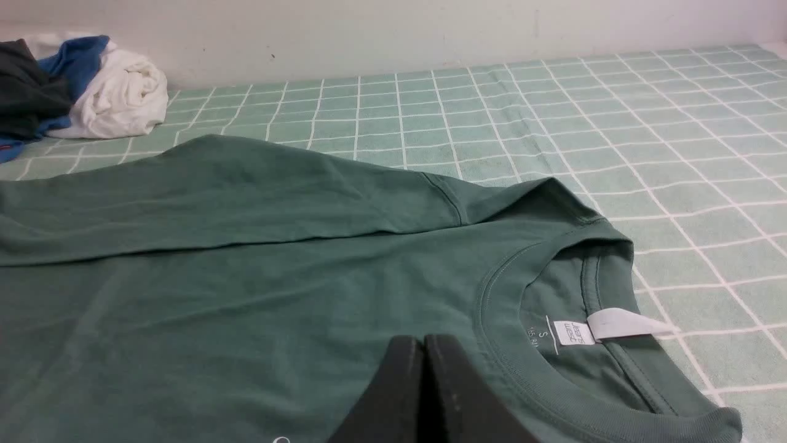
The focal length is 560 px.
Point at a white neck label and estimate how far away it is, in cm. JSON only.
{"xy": [574, 333], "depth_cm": 31.8}
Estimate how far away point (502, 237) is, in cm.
40.5
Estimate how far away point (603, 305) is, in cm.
33.7
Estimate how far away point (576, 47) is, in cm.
73.2
